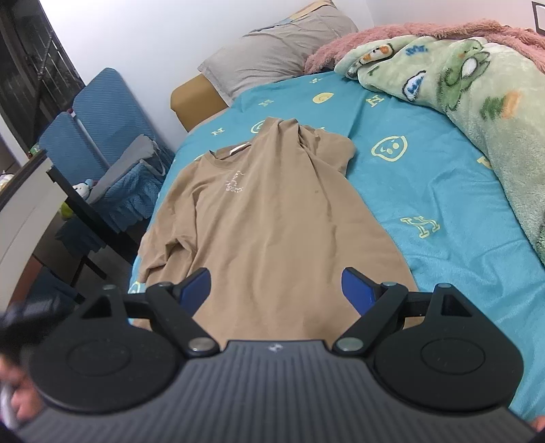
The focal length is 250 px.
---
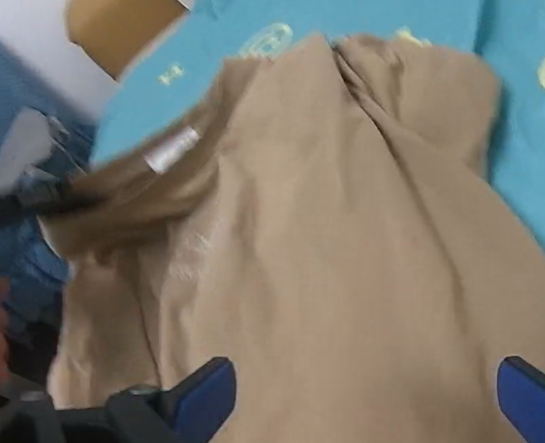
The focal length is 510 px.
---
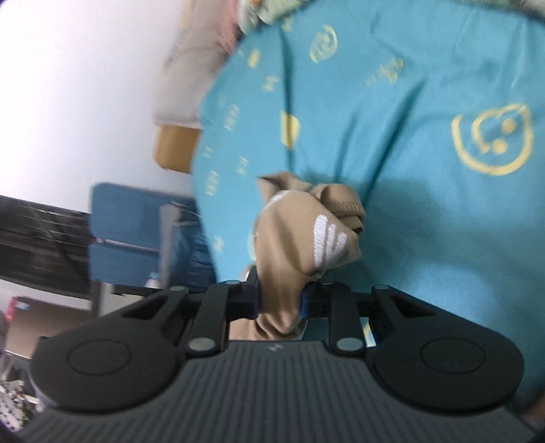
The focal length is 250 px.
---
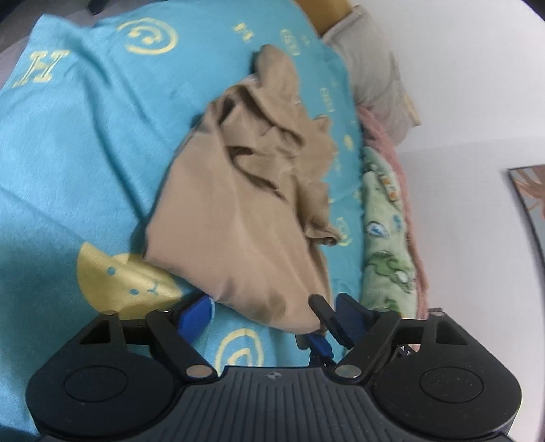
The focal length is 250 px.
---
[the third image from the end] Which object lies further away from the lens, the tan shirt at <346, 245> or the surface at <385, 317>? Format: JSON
{"result": "tan shirt at <346, 245>"}
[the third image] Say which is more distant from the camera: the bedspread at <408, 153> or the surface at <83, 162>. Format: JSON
{"result": "surface at <83, 162>"}
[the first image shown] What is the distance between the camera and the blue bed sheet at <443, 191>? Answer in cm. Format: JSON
{"result_cm": 30.1}
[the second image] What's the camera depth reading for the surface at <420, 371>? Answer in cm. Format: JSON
{"result_cm": 21.8}
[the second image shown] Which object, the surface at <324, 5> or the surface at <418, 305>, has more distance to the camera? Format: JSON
{"result": "surface at <324, 5>"}
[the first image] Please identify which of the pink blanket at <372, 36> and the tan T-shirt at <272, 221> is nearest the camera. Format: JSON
{"result": "tan T-shirt"}
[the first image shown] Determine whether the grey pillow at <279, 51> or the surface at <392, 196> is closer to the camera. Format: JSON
{"result": "surface at <392, 196>"}
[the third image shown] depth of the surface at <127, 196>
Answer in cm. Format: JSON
{"result_cm": 122.0}
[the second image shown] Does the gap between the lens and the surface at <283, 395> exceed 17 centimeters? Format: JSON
{"result": true}
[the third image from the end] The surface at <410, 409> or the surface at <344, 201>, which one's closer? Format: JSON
{"result": "surface at <410, 409>"}
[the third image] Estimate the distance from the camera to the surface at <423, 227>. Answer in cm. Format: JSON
{"result_cm": 17.9}
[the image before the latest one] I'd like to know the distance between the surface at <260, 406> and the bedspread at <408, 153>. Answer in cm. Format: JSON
{"result_cm": 21.8}
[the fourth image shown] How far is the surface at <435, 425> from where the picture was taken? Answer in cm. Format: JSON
{"result_cm": 3.5}
